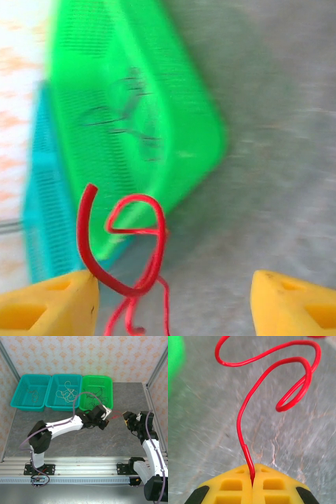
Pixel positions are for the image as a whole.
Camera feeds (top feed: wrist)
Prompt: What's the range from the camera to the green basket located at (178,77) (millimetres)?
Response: 297 mm

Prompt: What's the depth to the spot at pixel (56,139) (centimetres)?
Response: 47.7 cm

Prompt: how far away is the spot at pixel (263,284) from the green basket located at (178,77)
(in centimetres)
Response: 24.8 cm

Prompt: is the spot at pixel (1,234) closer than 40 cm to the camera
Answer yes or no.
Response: no

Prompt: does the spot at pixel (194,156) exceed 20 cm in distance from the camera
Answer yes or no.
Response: yes

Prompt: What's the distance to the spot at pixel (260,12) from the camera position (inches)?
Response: 10.5 in

